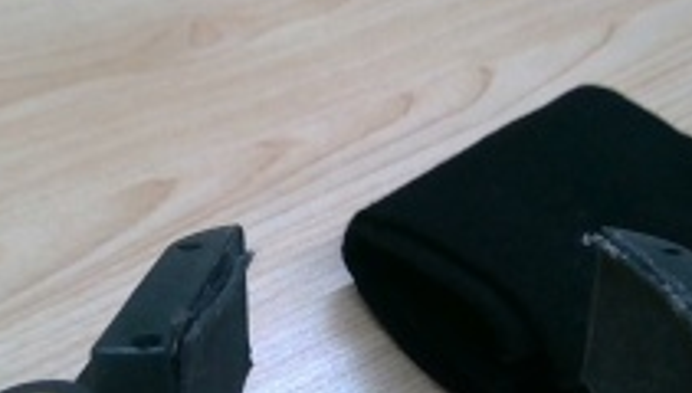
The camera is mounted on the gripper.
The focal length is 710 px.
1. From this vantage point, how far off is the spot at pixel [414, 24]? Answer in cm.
Somewhere near 26.3 cm.
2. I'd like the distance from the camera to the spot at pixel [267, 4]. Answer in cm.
26.1 cm or so.
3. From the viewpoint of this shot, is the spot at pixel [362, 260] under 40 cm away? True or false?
True
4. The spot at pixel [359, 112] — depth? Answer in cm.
Close to 22.9 cm.
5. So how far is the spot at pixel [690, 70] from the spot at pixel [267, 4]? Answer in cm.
Looks like 15.7 cm.
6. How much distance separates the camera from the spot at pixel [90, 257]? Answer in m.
0.182 m, roughly.
